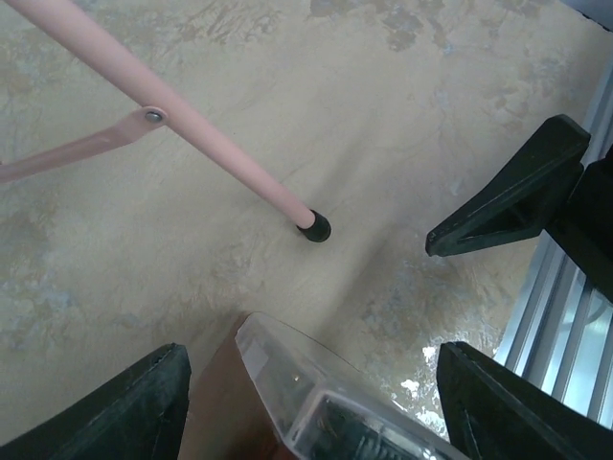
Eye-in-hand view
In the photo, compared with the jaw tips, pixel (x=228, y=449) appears lower.
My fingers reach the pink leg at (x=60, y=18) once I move 78 mm left, 81 mm up and 58 mm forward.
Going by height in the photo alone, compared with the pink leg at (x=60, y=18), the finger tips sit lower.
